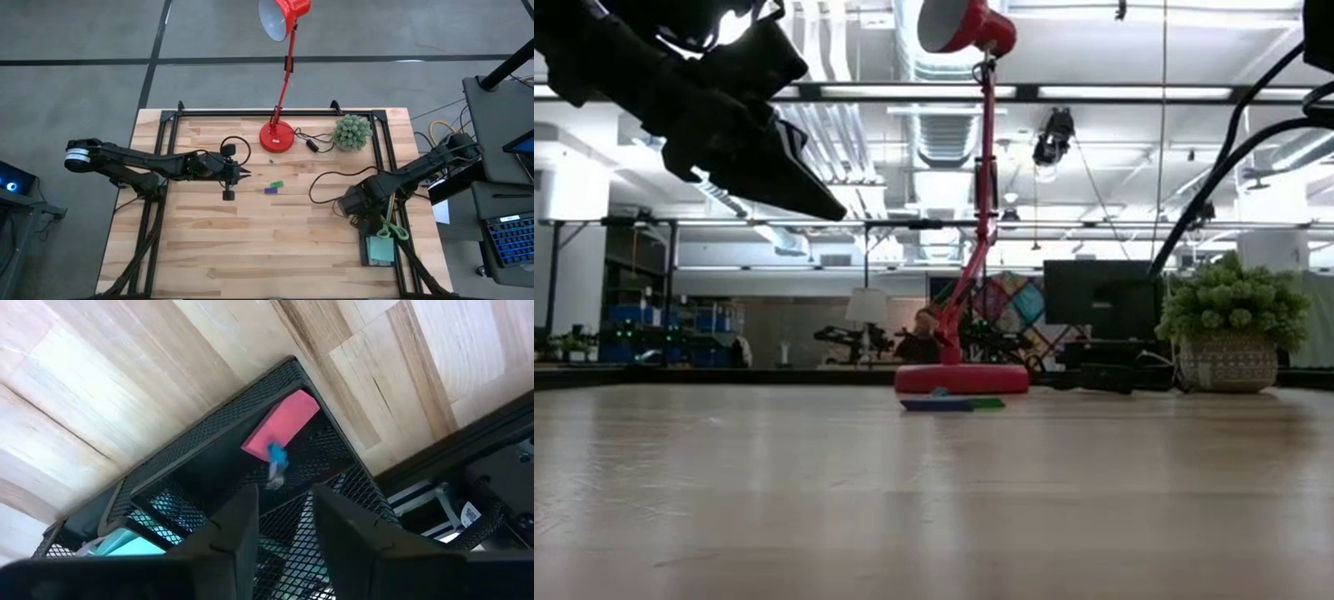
Query: Is the small blue clip seen at 275,456 at a distance of less than 7.7cm from the tips of the gripper fingers?
Result: yep
